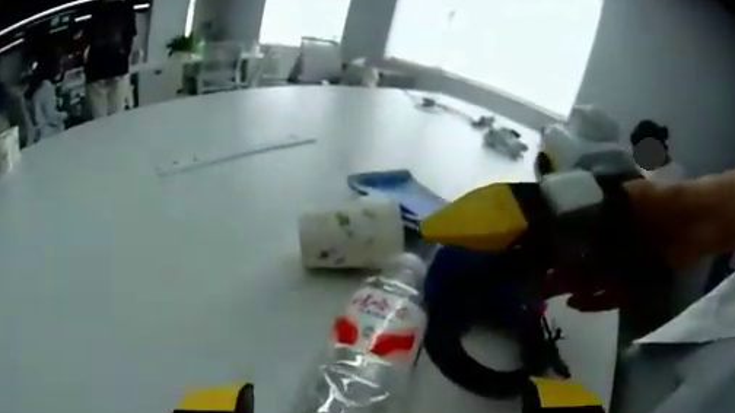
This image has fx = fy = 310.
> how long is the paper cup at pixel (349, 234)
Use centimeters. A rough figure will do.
I'd put the paper cup at pixel (349, 234) at 8 centimeters.
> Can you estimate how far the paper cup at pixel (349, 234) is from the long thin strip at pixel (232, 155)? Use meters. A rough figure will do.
Straight line: 0.32 meters.
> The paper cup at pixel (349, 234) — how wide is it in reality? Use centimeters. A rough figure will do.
Best guess: 6 centimeters.
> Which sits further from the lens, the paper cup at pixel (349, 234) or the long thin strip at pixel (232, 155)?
That would be the long thin strip.
